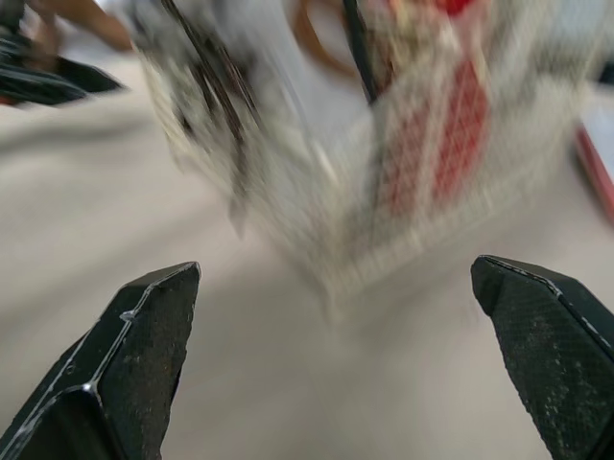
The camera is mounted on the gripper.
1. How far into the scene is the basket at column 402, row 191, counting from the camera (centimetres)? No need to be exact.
roughly 19 cm
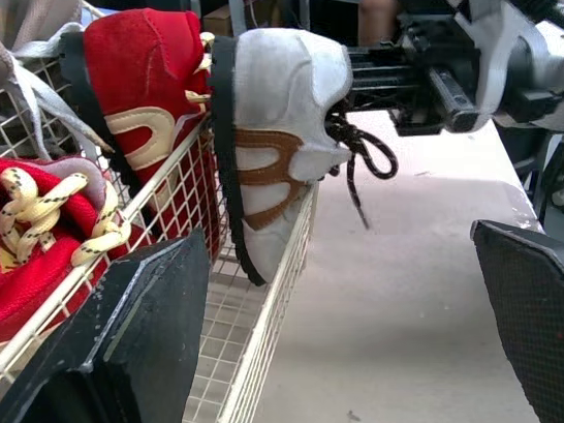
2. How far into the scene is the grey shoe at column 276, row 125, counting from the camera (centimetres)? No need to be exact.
roughly 19 cm
